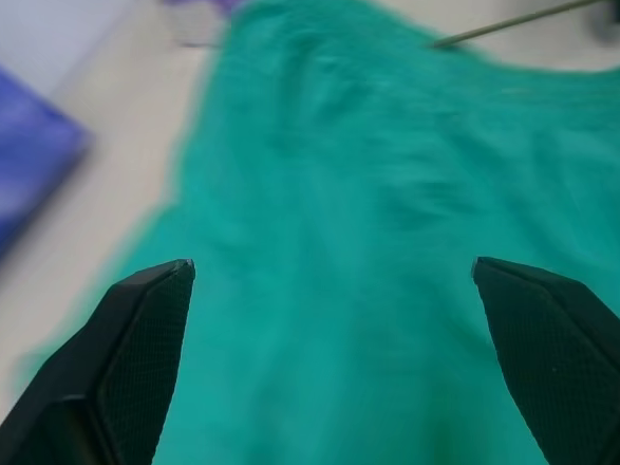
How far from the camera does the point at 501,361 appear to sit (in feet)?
0.305

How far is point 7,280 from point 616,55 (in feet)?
1.586

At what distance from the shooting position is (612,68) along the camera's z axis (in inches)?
10.15

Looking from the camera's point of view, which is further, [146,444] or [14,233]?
[14,233]

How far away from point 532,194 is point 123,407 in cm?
21.1

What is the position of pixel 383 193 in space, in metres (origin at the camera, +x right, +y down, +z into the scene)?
(0.042, -0.022, 0.238)

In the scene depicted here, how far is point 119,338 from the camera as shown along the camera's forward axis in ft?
0.210

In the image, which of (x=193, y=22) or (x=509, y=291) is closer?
(x=509, y=291)

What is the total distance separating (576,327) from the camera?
2.68 inches

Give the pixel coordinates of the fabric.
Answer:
(363, 224)

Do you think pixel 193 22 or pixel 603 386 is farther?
pixel 193 22

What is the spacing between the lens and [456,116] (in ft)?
0.844

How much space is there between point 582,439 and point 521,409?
1.8 cm

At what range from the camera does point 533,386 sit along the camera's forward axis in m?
0.080

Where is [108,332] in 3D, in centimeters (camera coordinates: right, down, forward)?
(-3.2, 1.6, 6.5)

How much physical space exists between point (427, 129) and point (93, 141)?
0.360 m

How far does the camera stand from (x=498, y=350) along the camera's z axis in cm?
9.5

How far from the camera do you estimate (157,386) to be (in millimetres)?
76
